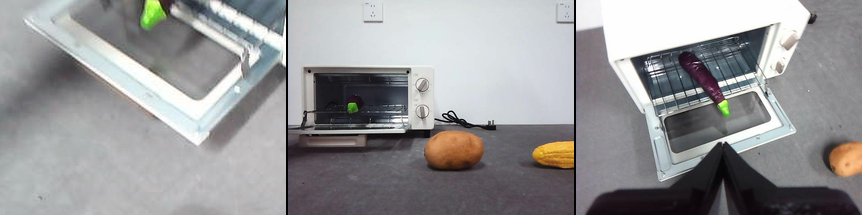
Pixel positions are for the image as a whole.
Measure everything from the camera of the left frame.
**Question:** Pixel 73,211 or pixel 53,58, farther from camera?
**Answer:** pixel 53,58

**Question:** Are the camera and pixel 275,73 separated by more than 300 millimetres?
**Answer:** yes

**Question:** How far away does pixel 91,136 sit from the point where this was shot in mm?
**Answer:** 608 millimetres

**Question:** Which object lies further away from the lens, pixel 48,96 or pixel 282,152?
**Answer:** pixel 48,96

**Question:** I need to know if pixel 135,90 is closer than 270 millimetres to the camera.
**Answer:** no

